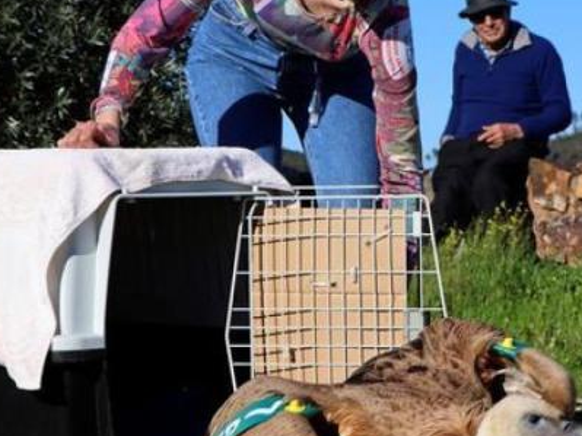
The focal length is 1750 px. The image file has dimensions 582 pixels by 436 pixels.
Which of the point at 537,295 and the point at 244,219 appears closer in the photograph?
the point at 244,219

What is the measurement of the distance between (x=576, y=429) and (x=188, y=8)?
2649 mm

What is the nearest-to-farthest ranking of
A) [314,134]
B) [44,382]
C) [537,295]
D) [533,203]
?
1. [44,382]
2. [314,134]
3. [537,295]
4. [533,203]

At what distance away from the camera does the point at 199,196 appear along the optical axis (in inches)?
218

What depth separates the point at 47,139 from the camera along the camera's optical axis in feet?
46.8

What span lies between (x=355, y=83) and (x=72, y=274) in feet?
5.20

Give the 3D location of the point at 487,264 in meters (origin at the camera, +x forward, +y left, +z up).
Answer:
(11.48, -1.29, -0.31)

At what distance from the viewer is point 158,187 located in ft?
17.9

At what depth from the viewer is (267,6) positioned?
6157 millimetres

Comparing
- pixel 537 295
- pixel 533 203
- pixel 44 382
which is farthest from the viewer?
pixel 533 203

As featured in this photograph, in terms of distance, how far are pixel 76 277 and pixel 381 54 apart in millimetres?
1442

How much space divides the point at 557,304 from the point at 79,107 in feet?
17.5

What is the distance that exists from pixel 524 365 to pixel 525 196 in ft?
27.8

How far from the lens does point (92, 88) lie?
14679 millimetres

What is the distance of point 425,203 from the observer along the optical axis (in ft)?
19.3

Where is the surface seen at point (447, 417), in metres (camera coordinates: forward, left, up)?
(4.22, -0.38, -0.48)

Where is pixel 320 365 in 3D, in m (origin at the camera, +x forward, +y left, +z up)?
(5.99, -0.10, -0.50)

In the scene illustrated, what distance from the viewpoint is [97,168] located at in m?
5.25

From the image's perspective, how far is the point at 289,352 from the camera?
601 centimetres

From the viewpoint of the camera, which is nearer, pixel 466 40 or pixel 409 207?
pixel 409 207

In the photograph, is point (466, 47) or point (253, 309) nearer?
point (253, 309)

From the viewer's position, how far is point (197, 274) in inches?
260

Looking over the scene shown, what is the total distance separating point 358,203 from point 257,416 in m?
1.92
